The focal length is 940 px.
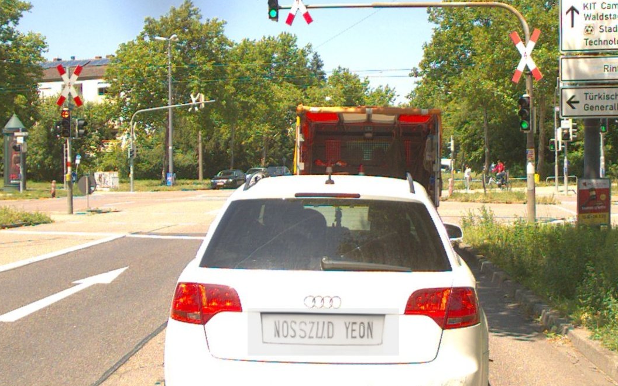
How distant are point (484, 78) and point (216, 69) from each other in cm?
2457

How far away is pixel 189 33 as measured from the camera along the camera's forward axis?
76.6m

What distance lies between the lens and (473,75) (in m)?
60.8

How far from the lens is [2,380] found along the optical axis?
683cm

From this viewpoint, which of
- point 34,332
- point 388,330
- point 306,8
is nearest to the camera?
point 388,330

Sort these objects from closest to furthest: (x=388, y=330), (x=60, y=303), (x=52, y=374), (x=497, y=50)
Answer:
(x=388, y=330) → (x=52, y=374) → (x=60, y=303) → (x=497, y=50)

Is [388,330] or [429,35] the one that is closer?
[388,330]

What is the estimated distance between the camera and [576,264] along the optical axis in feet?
34.5

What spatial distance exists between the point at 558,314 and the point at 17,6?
225 feet

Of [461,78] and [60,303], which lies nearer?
[60,303]

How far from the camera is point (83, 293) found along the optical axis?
11.3 metres

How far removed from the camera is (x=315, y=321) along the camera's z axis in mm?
4517

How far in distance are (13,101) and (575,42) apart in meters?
58.8

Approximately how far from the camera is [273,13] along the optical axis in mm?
25669

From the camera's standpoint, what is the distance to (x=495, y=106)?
227 feet

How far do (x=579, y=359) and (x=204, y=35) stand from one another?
69754mm

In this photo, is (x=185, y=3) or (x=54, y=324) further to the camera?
(x=185, y=3)

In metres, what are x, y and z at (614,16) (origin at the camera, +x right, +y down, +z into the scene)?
(5.93, -3.28, 18.09)

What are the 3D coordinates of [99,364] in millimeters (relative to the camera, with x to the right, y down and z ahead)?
(-1596, 1243, 7306)

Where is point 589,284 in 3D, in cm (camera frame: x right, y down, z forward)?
(260, 81, 873)

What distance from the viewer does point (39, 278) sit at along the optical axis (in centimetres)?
1286

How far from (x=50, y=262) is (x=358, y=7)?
1268cm

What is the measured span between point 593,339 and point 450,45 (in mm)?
61513
